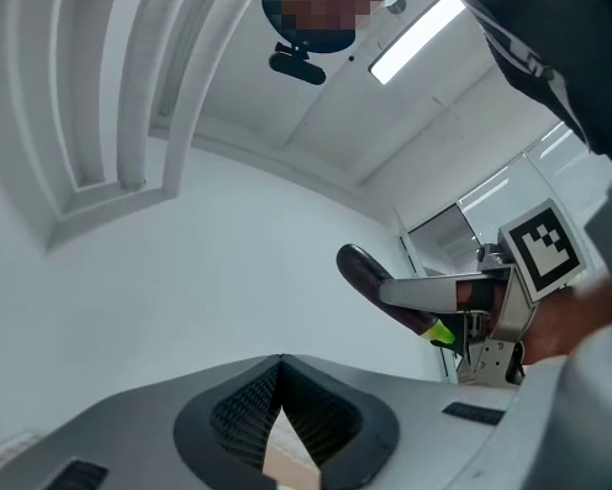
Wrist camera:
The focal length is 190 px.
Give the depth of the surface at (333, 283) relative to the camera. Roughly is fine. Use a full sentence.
From where the picture was taken, the surface at (333, 283) is about 1.3 m away.

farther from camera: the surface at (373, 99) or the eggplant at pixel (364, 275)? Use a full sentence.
In terms of distance to the camera, between the surface at (373, 99) and the eggplant at pixel (364, 275) the larger belongs to the surface at (373, 99).

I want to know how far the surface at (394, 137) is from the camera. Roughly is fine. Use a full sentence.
The surface at (394, 137) sits 2.7 m from the camera.

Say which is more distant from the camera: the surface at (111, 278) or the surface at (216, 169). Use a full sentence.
From the camera's viewpoint, the farther of the surface at (111, 278) and the surface at (216, 169) is the surface at (216, 169).

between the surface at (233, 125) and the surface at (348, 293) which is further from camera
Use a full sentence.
When the surface at (233, 125) and the surface at (348, 293) are compared by camera distance, the farther is the surface at (233, 125).

